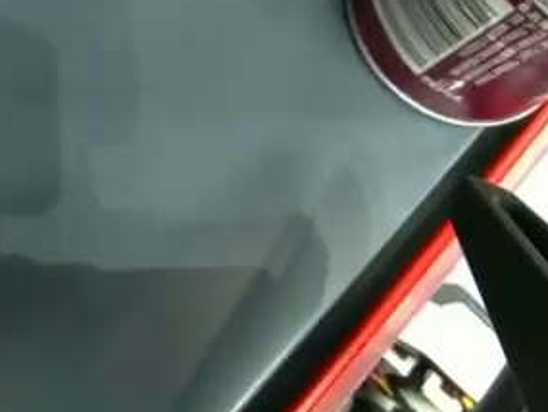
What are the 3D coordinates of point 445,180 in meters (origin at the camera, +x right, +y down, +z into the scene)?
(0.043, -0.006, 0.171)

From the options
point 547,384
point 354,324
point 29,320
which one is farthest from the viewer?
point 354,324

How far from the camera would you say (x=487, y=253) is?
122mm

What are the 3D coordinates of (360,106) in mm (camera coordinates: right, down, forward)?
(21, -25, 166)

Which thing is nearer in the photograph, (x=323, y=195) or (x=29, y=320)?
(x=29, y=320)

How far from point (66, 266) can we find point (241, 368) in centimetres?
4.5

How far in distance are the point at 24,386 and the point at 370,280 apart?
0.08 m

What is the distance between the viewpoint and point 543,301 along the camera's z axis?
4.13 inches

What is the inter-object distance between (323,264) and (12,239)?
7.2 centimetres

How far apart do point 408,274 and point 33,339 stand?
0.09 meters

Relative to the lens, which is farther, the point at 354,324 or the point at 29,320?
the point at 354,324

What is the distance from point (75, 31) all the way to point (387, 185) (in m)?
0.09

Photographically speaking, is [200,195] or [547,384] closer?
[547,384]

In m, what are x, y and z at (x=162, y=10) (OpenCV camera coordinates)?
(-0.028, -0.048, 0.156)

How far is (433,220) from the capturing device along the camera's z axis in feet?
0.55

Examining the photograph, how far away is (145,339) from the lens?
0.14m

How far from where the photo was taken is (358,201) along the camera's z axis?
0.16 meters

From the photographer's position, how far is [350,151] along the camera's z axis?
163 mm

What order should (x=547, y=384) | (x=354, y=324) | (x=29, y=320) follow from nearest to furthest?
(x=547, y=384), (x=29, y=320), (x=354, y=324)

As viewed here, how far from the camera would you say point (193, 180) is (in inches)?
5.83

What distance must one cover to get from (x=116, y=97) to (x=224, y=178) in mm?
32

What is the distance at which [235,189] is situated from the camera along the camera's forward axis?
0.495ft

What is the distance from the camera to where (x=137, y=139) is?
146 mm
